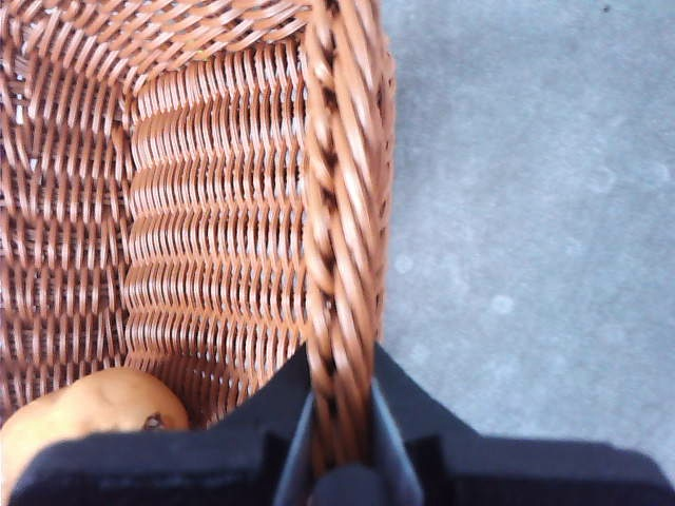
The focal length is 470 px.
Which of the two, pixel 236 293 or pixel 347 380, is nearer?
pixel 347 380

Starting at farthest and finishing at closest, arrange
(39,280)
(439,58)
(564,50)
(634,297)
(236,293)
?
1. (439,58)
2. (564,50)
3. (634,297)
4. (39,280)
5. (236,293)

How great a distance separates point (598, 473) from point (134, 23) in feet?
0.725

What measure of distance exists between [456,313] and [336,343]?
19.6 cm

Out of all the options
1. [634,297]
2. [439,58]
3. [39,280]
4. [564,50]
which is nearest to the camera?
[39,280]

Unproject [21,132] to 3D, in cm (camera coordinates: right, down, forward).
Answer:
(-14.2, -5.2, 20.9)

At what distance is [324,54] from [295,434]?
71mm

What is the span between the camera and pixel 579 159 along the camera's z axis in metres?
0.260

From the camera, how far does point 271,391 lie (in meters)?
0.094

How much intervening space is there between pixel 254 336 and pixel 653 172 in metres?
0.216

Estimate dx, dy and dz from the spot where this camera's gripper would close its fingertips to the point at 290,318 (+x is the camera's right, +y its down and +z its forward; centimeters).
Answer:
(-2.0, -0.1, 3.9)

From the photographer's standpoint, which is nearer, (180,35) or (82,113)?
(180,35)

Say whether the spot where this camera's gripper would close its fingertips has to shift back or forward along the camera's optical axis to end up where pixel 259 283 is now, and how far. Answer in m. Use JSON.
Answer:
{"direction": "forward", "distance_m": 0.050}

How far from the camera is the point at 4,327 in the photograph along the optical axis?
0.202m

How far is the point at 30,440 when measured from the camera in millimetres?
166

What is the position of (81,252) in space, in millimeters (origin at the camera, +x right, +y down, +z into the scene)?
(-125, 0, 225)

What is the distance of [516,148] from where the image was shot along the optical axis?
0.274m

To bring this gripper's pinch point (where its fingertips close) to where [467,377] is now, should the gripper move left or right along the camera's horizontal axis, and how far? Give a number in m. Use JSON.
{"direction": "right", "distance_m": 0.068}

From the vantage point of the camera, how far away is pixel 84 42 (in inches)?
8.33

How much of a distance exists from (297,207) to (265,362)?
0.059 m

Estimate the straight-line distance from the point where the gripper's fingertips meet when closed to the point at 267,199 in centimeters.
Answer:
7.5

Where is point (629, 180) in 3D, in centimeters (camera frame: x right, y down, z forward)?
(14.7, -3.7, 24.9)

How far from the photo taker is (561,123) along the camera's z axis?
266mm

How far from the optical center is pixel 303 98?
7.01 inches

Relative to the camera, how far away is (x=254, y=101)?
0.191m
